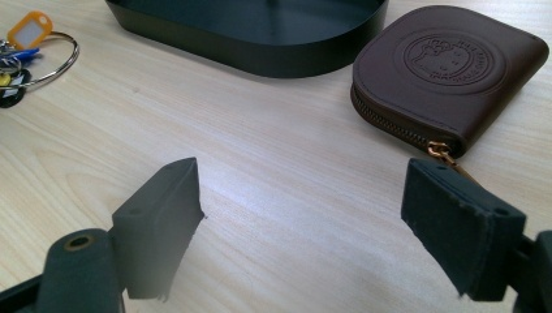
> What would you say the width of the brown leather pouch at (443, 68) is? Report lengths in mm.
89mm
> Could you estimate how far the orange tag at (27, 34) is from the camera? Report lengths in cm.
28.0cm
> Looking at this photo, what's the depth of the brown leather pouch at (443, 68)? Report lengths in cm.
16.6cm
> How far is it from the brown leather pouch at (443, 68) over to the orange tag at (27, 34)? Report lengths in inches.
14.6in
